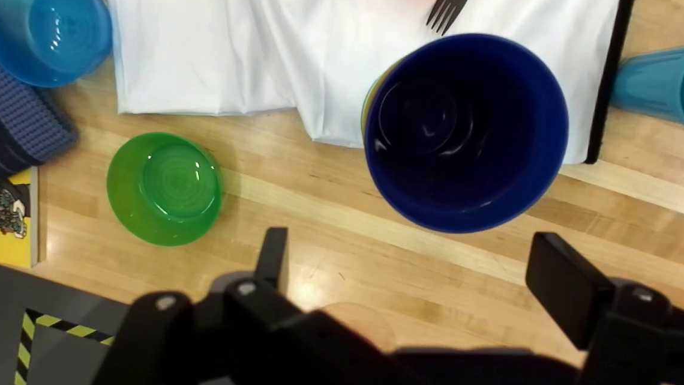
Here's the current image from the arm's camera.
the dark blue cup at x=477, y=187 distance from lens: 10 inches.
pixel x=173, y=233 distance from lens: 19 inches.
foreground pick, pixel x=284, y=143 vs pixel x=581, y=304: Pixel x=581, y=304.
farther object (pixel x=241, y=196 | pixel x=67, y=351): Pixel x=67, y=351.
